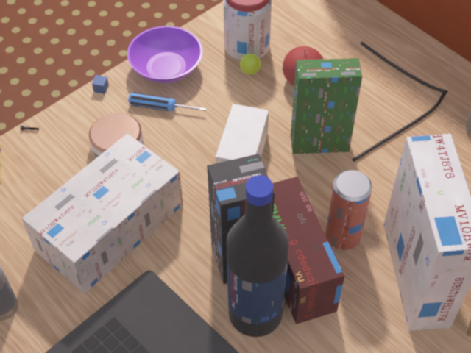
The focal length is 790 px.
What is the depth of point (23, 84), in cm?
220.4
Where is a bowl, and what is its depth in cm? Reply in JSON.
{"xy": [165, 54], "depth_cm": 141.4}
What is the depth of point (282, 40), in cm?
143.8
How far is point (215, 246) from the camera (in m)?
1.123
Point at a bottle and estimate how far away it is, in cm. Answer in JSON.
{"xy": [257, 263], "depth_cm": 93.8}
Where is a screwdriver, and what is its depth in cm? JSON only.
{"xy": [155, 102], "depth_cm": 132.5}
